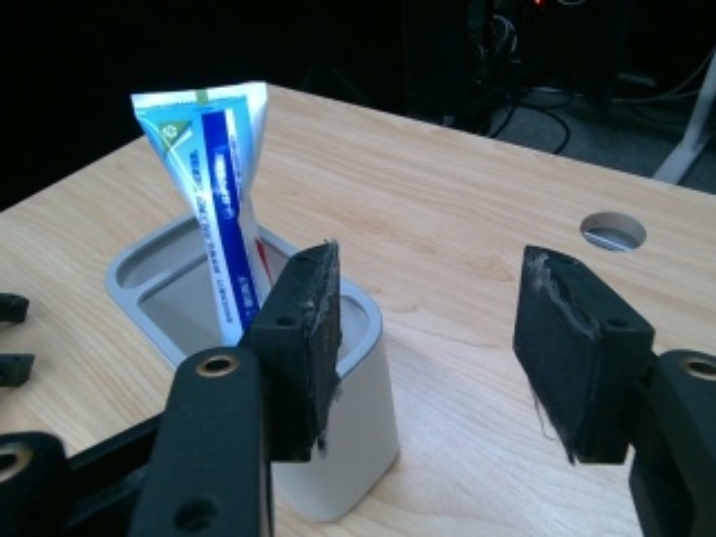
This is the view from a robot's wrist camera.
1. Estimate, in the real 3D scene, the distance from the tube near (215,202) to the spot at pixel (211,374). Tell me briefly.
Around 6.3 inches.
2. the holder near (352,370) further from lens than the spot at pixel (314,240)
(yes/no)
no
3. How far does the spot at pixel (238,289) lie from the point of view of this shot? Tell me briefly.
About 8.8 inches from the camera.
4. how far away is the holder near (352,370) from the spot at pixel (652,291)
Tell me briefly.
The distance is about 10.0 inches.
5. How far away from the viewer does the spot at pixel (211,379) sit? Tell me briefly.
That's 2.7 inches.
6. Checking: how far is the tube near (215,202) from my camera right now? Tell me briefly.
I'd say 8.6 inches.
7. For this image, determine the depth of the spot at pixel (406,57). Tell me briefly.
Looks like 55.0 inches.
